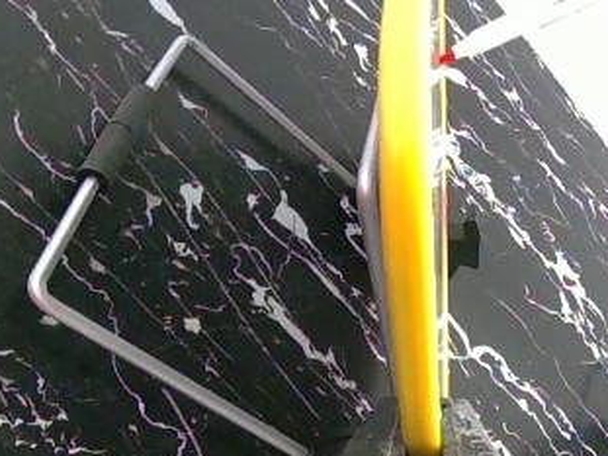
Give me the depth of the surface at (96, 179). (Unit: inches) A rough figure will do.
Approx. 11 in
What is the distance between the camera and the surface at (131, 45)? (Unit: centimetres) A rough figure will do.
Approx. 33 cm
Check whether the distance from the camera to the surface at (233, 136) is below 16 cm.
No
